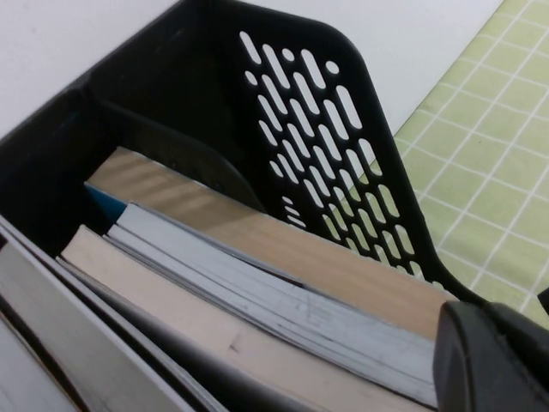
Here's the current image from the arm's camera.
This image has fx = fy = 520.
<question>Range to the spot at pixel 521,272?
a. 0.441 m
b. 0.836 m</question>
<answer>a</answer>
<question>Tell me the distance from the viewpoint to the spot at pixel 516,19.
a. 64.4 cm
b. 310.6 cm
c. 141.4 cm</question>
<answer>a</answer>
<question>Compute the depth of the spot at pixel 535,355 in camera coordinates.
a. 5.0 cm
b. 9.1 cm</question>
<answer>b</answer>
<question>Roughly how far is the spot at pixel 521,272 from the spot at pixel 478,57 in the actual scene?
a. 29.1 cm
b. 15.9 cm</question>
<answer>a</answer>
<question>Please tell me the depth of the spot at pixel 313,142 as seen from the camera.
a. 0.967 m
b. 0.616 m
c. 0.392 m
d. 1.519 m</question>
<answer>c</answer>
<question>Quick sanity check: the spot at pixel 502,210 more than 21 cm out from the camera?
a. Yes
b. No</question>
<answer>a</answer>
